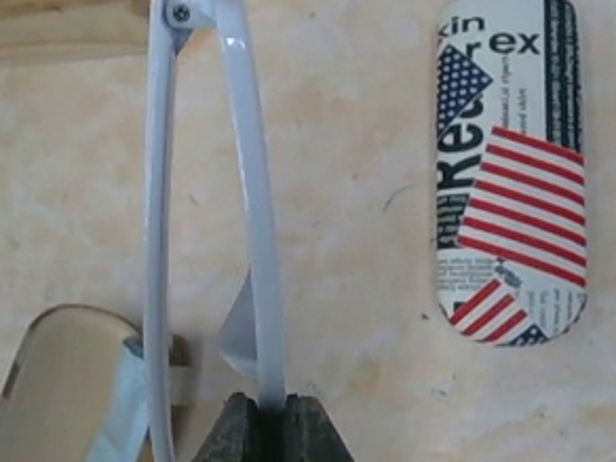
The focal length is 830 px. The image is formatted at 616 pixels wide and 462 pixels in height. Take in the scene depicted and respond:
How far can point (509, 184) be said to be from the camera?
33.5 cm

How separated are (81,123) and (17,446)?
0.18 metres

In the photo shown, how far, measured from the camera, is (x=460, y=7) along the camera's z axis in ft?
1.20

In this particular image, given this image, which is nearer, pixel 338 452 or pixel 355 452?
pixel 338 452

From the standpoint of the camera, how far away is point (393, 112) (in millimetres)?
399

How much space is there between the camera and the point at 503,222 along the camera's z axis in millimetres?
331

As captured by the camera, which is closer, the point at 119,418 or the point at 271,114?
the point at 119,418

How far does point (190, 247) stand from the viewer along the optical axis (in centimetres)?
41.2

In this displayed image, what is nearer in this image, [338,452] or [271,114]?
[338,452]

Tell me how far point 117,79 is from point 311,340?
0.18 meters

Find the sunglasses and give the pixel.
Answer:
(252, 207)

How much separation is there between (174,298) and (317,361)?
8.1 centimetres

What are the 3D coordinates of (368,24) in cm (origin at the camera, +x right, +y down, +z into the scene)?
(3.0, -10.1, 41.7)

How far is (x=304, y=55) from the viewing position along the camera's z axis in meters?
0.42

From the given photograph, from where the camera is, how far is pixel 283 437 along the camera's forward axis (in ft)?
0.40

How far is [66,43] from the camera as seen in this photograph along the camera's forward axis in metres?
0.45

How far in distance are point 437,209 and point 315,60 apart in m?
0.12

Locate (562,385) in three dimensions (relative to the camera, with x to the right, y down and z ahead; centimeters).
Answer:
(10.6, 6.5, 34.2)
